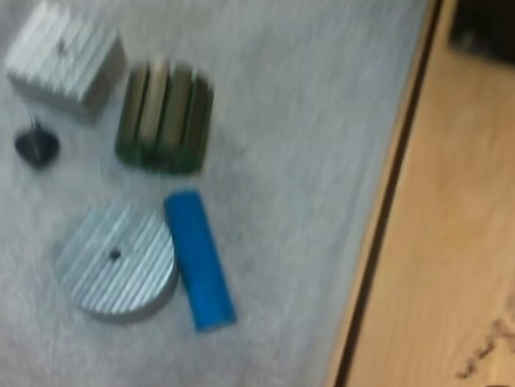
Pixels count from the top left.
How broad is the dark green ribbed block @ 164,122? Roughly is fine. Reply in plain English.
It's about 4 centimeters across.

What gripper opening do I need for the round ribbed grey disc @ 116,268? Roughly is fine. Reply in plain English.
roughly 5 centimeters

What is the distance between the camera and the round ribbed grey disc @ 116,268? Roughly is fine. Reply in plain English.
I'd say 25 centimeters.

Compute the depth of the dark green ribbed block @ 164,122 in camera coordinates. Roughly is fine. Reply in plain English.
27 centimeters, roughly.

